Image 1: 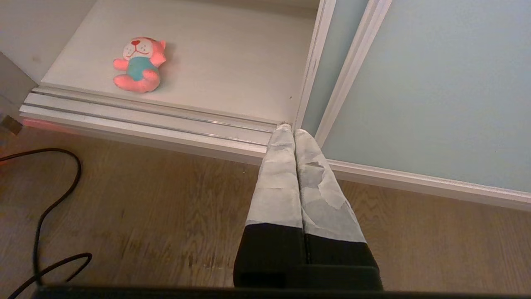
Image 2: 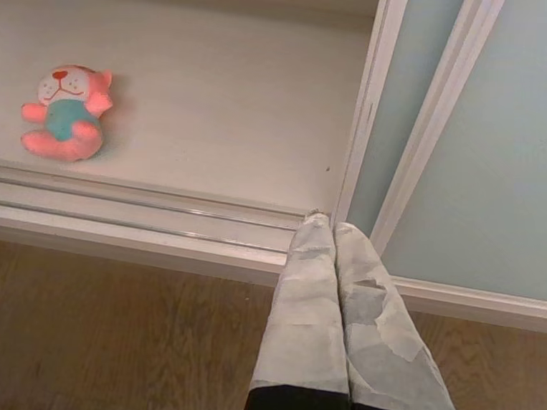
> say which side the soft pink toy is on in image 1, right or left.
left
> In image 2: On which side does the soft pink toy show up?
left
